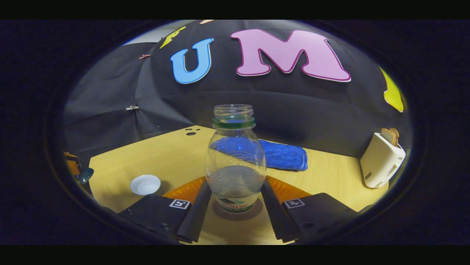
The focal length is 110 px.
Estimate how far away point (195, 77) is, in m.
0.50
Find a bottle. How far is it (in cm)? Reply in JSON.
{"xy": [235, 160], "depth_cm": 9.7}
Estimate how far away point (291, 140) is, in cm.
45.1
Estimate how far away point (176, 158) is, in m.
0.32
